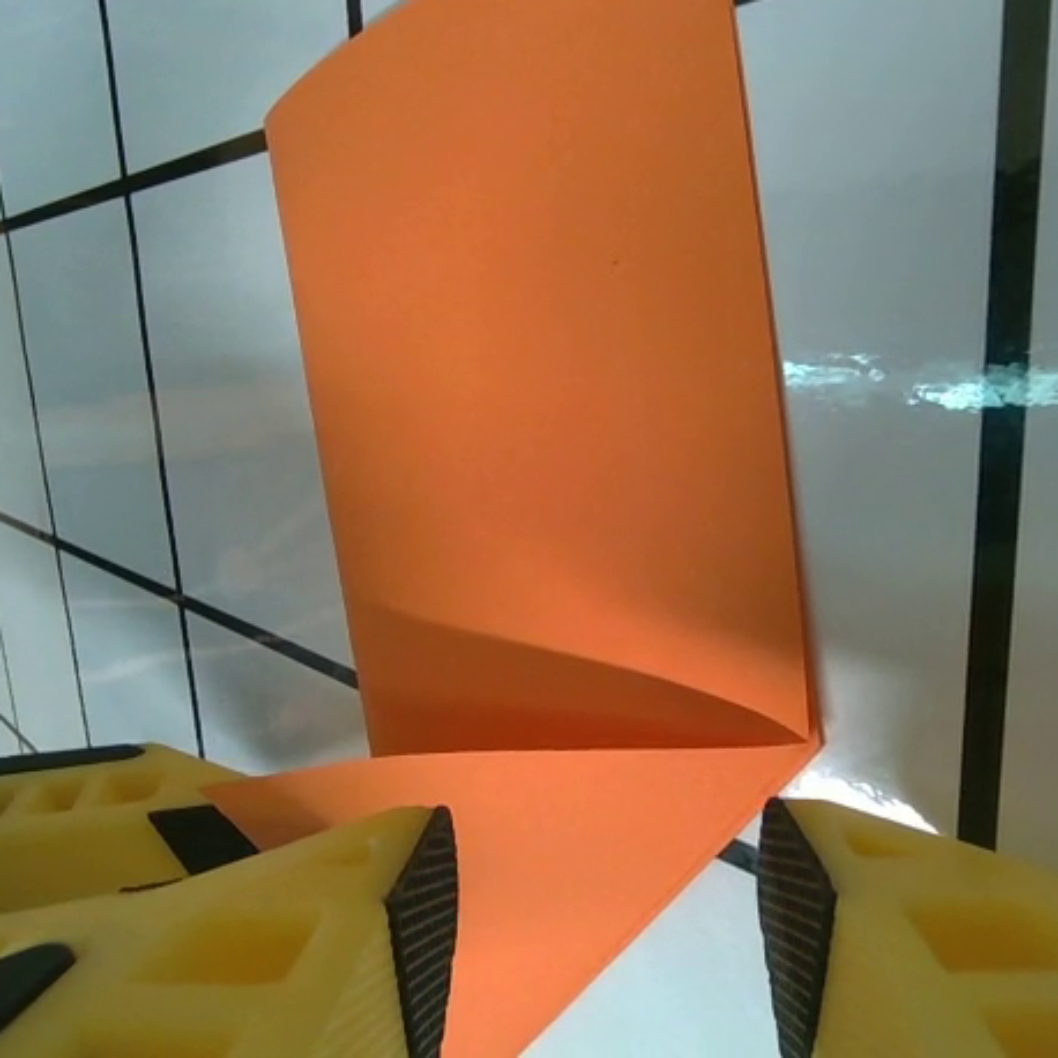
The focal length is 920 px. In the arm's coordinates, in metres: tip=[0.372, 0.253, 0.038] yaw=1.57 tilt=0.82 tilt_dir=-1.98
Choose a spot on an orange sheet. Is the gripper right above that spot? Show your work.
Orange sheet: pixel (513, 169)
Spot straight below the gripper: (748, 771)
Gap right in the image ≈ -0.036 m
Gap up in the image ≈ 0.074 m
Image right, in the arm's axes = (cos(yaw), sin(yaw)) = (cos(1.57), sin(1.57)) = (0.001, 1.000)
Image up, in the arm's axes = (-sin(yaw), cos(yaw)) = (-1.000, 0.001)
Move = gap right × image right + gap up × image up = -0.036 × (0.001, 1.000) + 0.074 × (-1.000, 0.001) = (-0.074, -0.036) m
Goal = tip + move = (0.372, 0.253) + (-0.074, -0.036) = (0.298, 0.217) m
Distance to move = √((-0.074)² + (-0.036)²) = 0.082 m
Lined up (within 0.02 m)? 0.082 ≥ 0.02, so no
